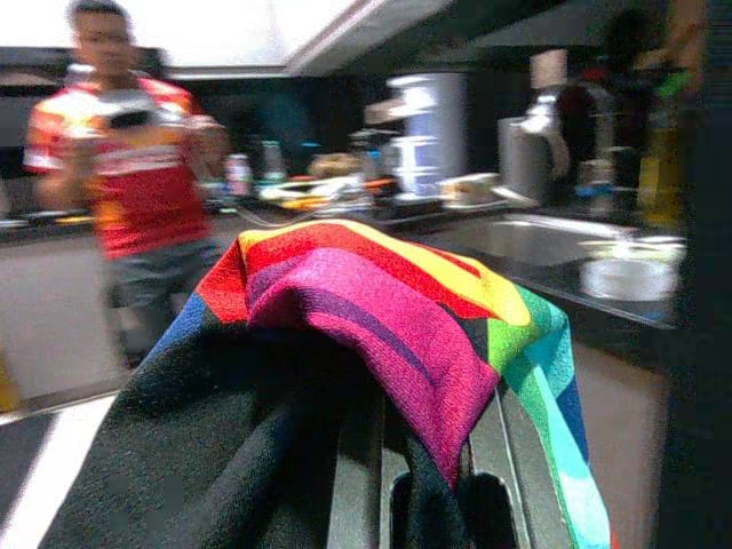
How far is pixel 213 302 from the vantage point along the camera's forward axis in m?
0.108

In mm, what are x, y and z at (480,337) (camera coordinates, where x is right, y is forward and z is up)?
(20, 86, -12)

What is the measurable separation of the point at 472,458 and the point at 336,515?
21 mm

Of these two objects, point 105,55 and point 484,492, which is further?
point 105,55

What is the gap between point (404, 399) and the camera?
71 millimetres

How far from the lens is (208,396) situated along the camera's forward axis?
99 mm

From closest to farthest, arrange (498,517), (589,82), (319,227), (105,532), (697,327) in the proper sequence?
(498,517) → (105,532) → (319,227) → (697,327) → (589,82)

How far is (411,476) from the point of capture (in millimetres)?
69

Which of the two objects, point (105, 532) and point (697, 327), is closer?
point (105, 532)

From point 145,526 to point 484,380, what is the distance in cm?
6.7

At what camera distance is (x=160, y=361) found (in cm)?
10.1

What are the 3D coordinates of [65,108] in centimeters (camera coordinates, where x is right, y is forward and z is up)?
(-80.7, 123.3, 43.7)

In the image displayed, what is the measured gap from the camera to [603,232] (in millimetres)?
961

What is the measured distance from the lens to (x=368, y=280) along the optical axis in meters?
0.082

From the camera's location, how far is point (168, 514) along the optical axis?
85mm

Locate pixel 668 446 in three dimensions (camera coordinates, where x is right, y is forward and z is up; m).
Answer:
(0.290, 0.459, -0.169)

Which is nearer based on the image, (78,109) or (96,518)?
(96,518)

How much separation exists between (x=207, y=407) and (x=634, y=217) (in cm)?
109.6

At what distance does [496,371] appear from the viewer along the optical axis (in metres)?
0.081

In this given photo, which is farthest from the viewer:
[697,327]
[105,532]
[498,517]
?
[697,327]

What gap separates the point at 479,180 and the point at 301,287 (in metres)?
1.295

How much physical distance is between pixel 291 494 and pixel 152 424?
0.120ft

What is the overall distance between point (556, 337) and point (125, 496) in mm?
102
